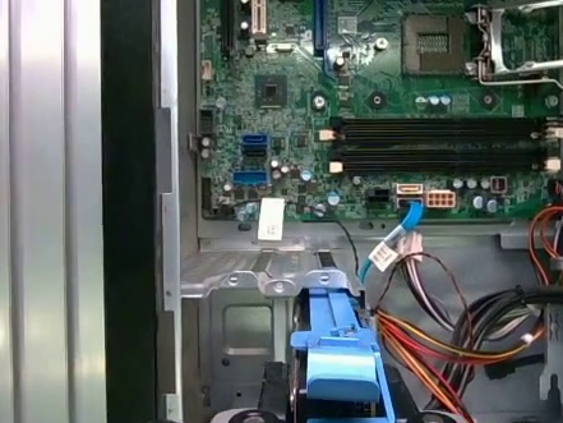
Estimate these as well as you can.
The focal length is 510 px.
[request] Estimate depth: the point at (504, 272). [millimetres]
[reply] Looks like 348mm.
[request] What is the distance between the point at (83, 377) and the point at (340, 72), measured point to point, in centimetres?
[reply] Estimated: 28.0cm.
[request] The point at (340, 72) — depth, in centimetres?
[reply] Depth: 33.3cm.
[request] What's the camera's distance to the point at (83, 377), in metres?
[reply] Looks like 0.369m.
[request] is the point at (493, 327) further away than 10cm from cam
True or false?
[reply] True
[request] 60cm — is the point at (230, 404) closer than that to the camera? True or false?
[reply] True
